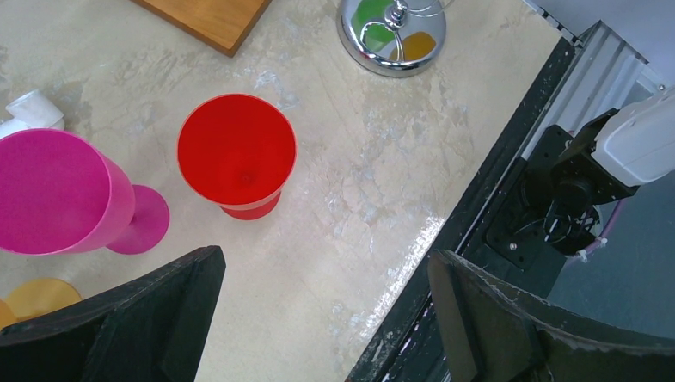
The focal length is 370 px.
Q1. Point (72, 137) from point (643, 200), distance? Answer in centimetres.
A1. I'd say 66.8 centimetres.

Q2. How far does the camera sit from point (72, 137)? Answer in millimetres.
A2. Approximately 250 millimetres.

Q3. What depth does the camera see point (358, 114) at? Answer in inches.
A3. I'd estimate 18.3 inches.

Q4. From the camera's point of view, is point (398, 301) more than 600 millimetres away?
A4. No.

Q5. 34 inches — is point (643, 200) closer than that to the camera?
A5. Yes.

